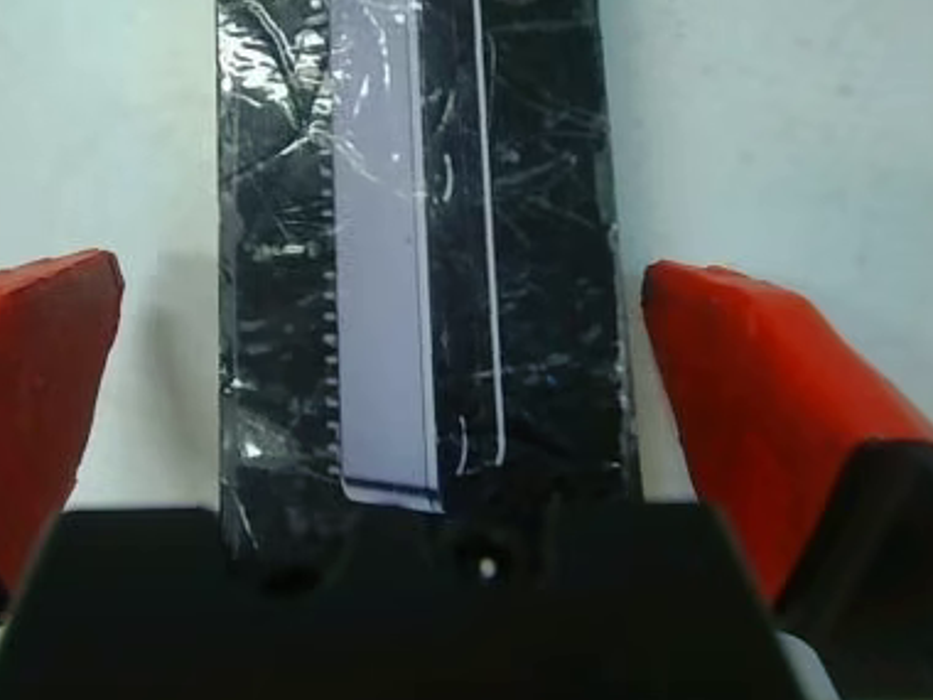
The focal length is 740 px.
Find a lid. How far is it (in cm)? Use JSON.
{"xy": [411, 170], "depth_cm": 10.2}
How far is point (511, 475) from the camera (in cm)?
9.4
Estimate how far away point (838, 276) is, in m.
0.119
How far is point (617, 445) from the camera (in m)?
0.094
